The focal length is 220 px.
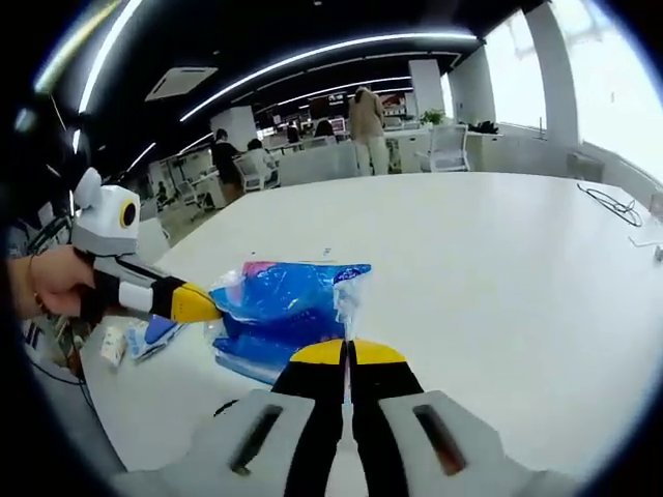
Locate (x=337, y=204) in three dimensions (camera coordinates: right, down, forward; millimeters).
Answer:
(-17, -118, 696)

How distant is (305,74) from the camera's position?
433.4cm

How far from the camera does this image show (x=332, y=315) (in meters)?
0.135

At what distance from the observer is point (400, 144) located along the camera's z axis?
2.671 metres

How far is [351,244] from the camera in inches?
18.51

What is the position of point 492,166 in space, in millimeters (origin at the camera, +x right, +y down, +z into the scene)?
(2063, -1035, 2360)

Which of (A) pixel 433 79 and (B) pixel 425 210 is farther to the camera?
(A) pixel 433 79

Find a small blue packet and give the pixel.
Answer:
(145, 337)

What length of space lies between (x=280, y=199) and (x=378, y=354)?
35.01 inches

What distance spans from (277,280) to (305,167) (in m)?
1.051

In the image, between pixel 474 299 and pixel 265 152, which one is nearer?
pixel 474 299

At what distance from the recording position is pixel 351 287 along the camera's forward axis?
0.148 m

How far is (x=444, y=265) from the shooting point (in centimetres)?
35.1

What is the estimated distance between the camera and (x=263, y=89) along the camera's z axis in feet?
15.157

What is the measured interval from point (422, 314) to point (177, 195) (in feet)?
18.886

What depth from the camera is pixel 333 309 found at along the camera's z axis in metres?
0.138

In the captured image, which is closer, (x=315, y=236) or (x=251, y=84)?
(x=315, y=236)

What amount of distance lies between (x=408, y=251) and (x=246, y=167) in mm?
3112
